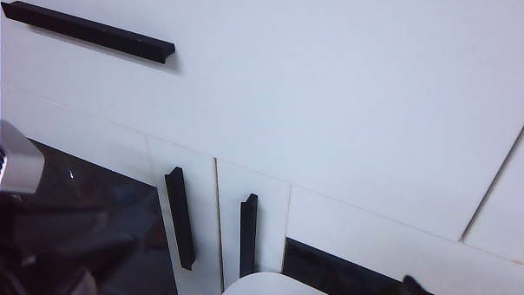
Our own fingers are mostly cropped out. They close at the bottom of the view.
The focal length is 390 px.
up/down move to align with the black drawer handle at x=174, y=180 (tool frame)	144 millimetres down
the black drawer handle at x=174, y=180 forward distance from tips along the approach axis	213 millimetres
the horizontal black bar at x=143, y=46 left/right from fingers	90 millimetres to the left
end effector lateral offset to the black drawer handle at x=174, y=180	92 millimetres to the left
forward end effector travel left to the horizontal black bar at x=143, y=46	194 millimetres
